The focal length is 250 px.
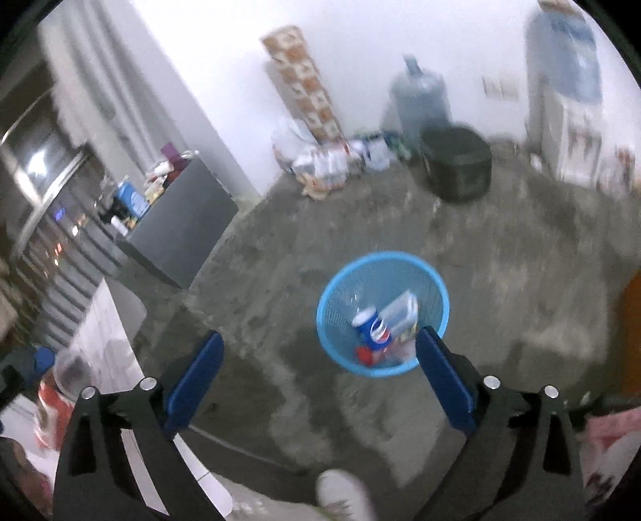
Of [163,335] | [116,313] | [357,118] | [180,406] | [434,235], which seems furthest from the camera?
[357,118]

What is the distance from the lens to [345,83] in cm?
104.7

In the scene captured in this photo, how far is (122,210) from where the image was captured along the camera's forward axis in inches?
51.61

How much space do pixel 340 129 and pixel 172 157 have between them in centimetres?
95.0

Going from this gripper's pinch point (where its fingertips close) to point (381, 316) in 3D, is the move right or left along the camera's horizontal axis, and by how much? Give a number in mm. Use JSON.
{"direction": "right", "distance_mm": 142}

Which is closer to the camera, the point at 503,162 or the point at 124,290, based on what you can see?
the point at 124,290

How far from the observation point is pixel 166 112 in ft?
3.228

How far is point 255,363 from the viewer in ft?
2.405

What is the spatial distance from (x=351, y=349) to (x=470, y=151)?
71.2 centimetres

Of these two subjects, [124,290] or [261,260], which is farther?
[261,260]

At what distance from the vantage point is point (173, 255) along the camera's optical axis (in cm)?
102.7

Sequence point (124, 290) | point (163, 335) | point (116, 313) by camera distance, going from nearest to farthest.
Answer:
point (116, 313) → point (124, 290) → point (163, 335)

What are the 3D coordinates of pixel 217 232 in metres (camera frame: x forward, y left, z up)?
(1.237, 0.529, 0.177)

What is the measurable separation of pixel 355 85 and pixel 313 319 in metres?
1.160

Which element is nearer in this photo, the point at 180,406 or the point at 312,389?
the point at 180,406

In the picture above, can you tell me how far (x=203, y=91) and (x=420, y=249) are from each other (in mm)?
1175

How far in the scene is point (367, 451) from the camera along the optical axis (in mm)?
462

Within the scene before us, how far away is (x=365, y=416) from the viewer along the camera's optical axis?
0.520 metres

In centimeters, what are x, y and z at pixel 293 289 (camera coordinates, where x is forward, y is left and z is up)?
(84.7, 8.2, -8.4)

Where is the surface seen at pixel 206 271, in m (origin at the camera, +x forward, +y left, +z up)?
(1.133, 0.542, -0.031)

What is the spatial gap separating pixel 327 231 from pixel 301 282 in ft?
0.758

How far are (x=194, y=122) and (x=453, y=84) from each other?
4.192 feet

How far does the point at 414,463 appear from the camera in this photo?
0.401m

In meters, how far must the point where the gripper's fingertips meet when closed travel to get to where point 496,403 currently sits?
0.094

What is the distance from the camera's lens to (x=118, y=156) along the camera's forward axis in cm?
90.7

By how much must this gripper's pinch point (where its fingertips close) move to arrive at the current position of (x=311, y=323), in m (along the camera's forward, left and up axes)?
(0.613, 0.018, -0.140)

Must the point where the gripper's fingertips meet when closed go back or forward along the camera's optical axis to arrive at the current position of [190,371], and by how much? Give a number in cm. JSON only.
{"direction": "back", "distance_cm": 5.3}
